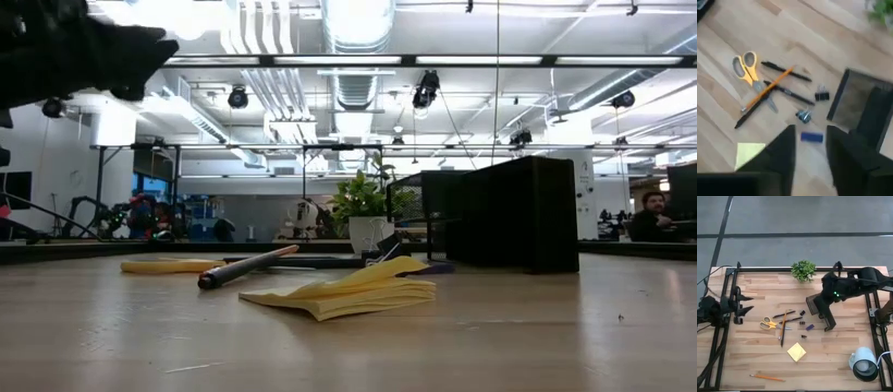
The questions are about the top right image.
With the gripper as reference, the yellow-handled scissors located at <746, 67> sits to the left.
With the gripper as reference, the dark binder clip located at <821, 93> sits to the right.
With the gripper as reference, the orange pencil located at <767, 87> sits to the left.
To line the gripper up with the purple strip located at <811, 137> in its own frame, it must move 17 cm down.
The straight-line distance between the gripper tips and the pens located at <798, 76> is 36 cm.
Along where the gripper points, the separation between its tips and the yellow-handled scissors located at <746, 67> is 40 cm.
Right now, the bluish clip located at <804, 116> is 33 cm from the gripper tips.
